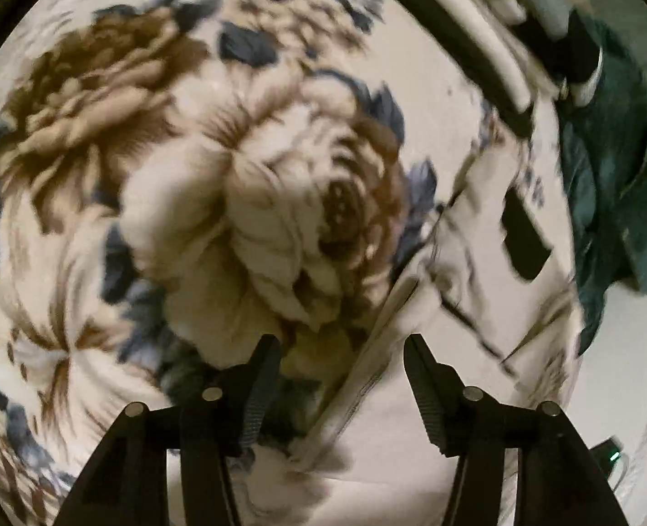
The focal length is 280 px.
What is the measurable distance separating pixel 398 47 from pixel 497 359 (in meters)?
0.335

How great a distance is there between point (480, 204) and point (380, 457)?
0.246 m

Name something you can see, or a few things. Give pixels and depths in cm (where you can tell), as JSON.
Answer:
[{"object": "floral blanket", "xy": [201, 161], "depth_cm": 14.0}, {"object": "dark green garment", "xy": [625, 175]}]

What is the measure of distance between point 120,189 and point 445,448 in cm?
18.2

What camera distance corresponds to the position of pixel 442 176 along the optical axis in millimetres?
219

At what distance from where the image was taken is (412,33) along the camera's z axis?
0.655 feet

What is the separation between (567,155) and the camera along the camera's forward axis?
1.148ft

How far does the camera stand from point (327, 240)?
0.571ft

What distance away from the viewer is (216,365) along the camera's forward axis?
14.6cm

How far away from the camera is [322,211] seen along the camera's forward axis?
6.73 inches

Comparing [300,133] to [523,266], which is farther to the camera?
[523,266]

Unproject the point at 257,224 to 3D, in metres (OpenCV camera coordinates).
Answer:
(-0.037, -0.022, 0.155)

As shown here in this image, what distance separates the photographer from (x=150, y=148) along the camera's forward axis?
0.125m

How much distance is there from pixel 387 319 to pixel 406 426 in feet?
0.299

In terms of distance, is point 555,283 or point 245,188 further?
point 555,283

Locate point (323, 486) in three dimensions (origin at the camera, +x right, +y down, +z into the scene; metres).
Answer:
(-0.003, 0.169, 0.163)

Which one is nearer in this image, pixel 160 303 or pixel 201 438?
pixel 201 438

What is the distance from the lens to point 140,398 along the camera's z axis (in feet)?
0.396
